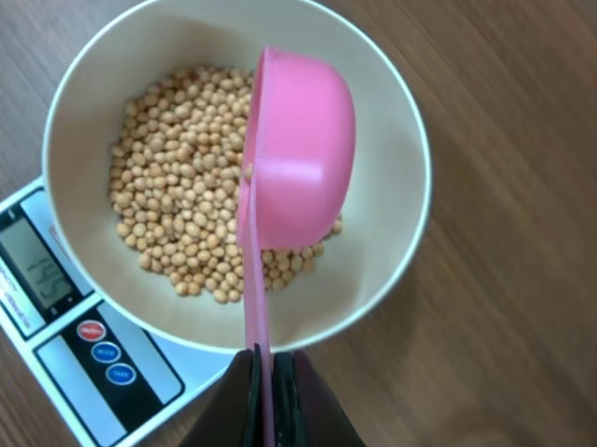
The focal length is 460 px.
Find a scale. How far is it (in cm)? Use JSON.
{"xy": [120, 377], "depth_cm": 24.6}
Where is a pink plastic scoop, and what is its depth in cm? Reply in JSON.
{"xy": [299, 142], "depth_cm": 13.3}
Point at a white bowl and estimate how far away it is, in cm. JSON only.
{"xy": [209, 24], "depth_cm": 23.0}
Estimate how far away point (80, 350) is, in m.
0.247
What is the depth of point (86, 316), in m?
0.250
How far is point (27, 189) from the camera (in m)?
0.260
